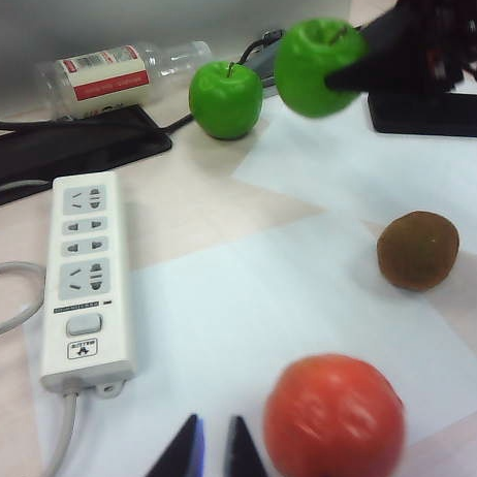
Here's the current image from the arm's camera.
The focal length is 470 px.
fingertips—the white power strip at (86, 281) distance in mm?
Answer:
About 270 millimetres.
The paper sheet at (263, 297): still ahead of the fingertips after they advance 500 millimetres in the direction they face?
Answer:
No.
